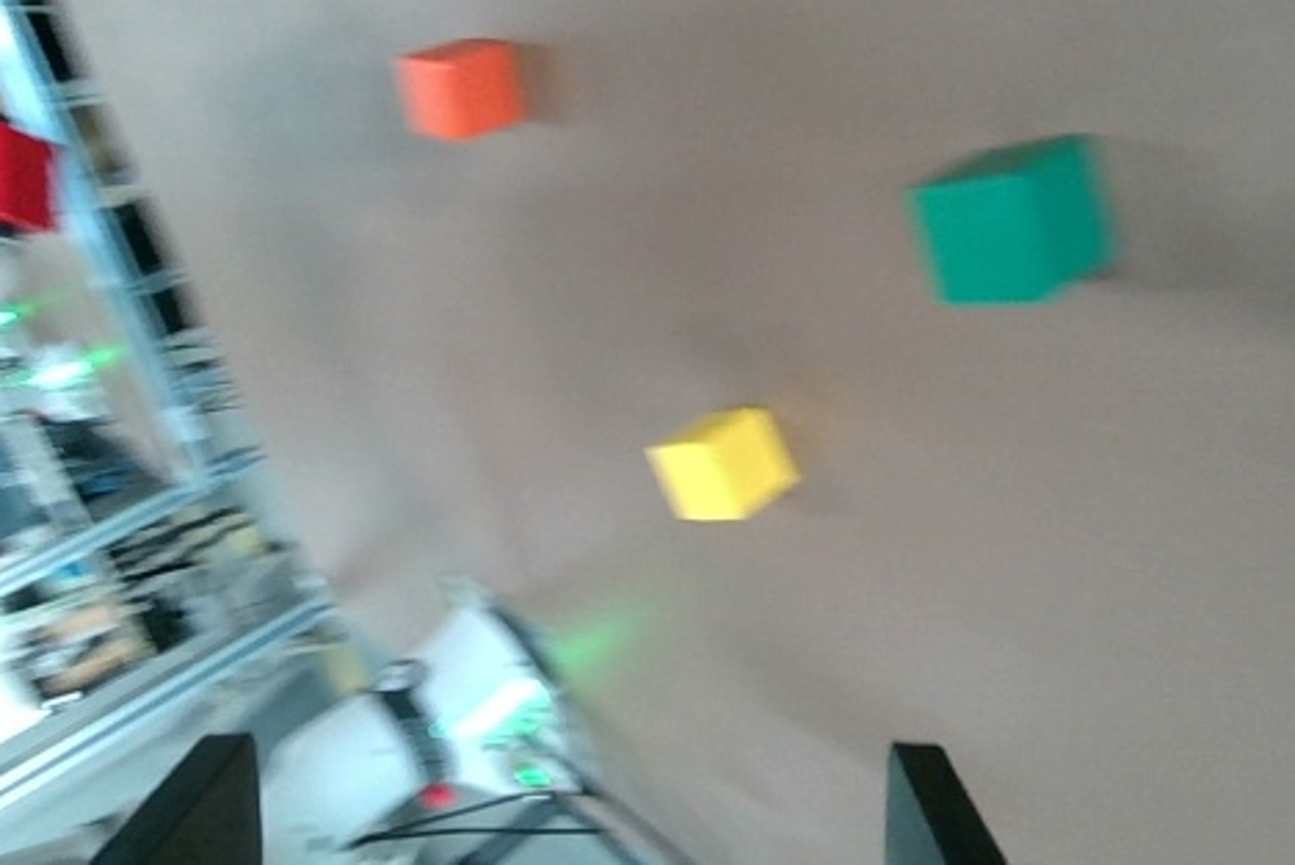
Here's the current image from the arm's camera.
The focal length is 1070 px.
> Is the yellow cube at (722, 468) too wide for fingers limited to a 6.7 in opening? Reply YES or NO.
NO
> Is the orange block at (459, 87) down or up from the yellow cube at (722, 468) as it appears in the image?
up
> To reach the orange block at (459, 87), which way would the yellow cube at (722, 468) need to slide across the image, right or left?
left
